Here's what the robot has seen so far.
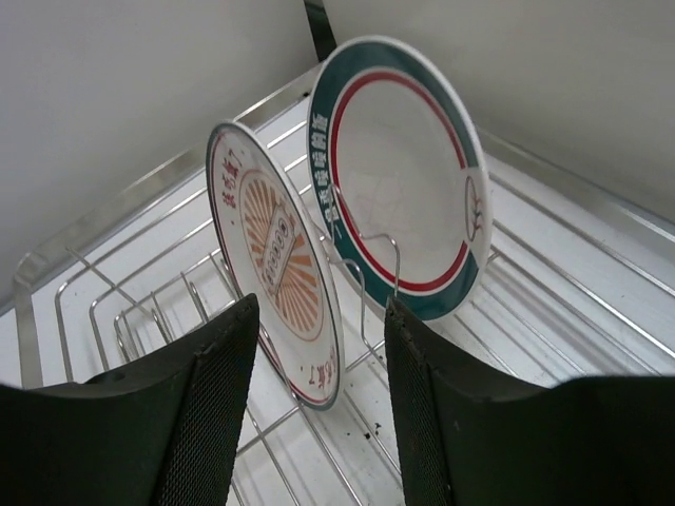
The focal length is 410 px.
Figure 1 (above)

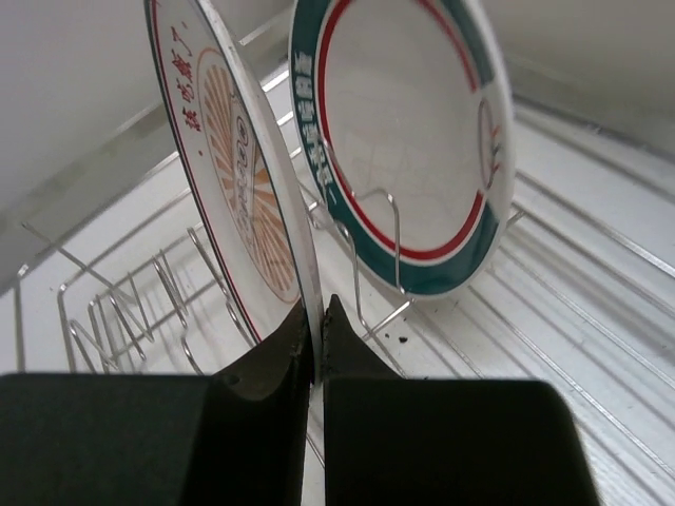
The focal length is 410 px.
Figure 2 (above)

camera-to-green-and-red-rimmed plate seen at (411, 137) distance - 21 centimetres
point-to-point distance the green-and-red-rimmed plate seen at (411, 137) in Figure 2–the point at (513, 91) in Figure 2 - 18 centimetres
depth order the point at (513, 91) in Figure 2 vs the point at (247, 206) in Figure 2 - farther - the point at (513, 91) in Figure 2
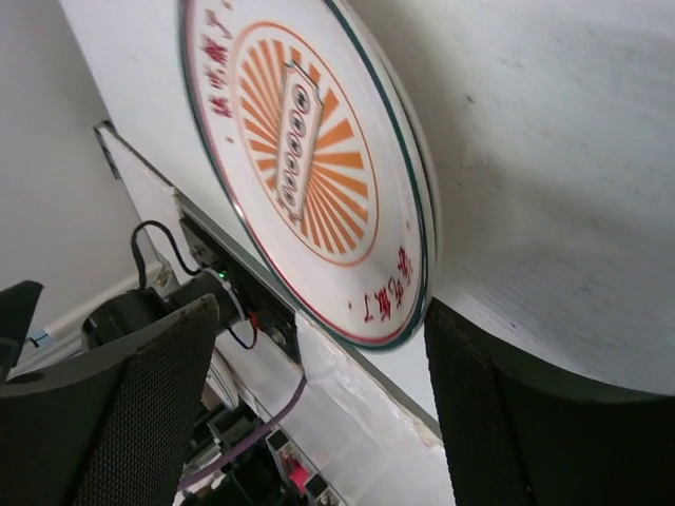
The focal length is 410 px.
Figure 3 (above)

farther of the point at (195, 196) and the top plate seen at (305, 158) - the point at (195, 196)
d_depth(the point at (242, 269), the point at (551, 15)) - 29 centimetres
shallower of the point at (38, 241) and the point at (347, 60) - the point at (347, 60)
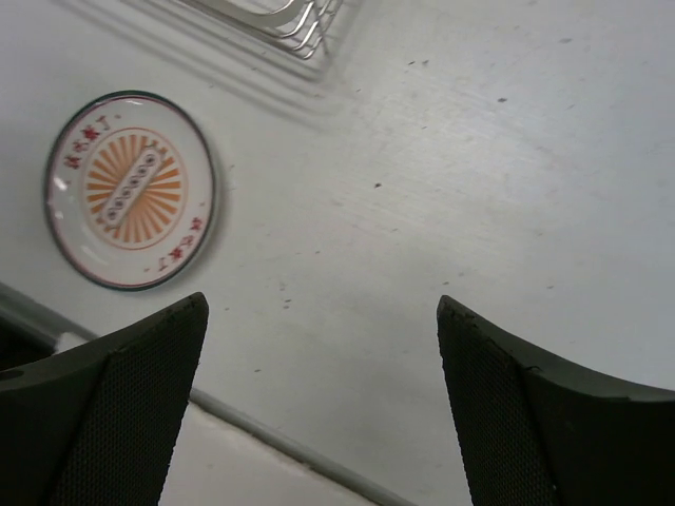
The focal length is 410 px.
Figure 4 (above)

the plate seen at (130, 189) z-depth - 39 centimetres
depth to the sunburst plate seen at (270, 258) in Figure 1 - 27 centimetres
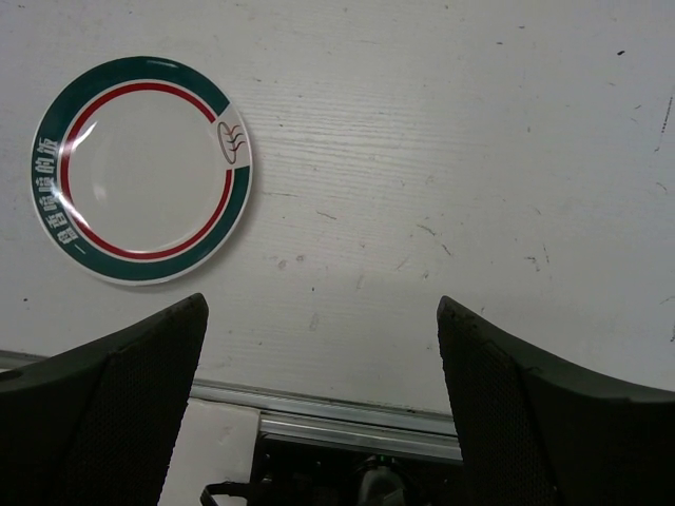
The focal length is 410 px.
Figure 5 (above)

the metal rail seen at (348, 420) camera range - 33 centimetres
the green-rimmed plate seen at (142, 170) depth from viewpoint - 34 centimetres
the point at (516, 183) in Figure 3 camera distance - 13 centimetres
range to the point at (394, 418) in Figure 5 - 32 centimetres
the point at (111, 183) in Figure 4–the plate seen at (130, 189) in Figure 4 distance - 2 centimetres
